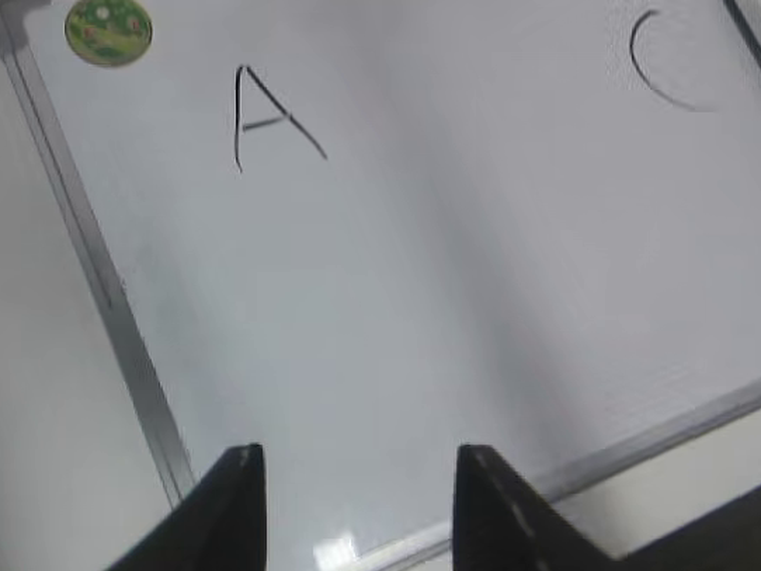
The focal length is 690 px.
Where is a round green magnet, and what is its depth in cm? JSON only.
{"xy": [110, 27], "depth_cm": 46.6}
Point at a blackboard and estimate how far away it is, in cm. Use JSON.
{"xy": [448, 310], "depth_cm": 47.0}
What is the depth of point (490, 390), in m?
0.46
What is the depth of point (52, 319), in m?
0.42
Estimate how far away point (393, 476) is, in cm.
44.1
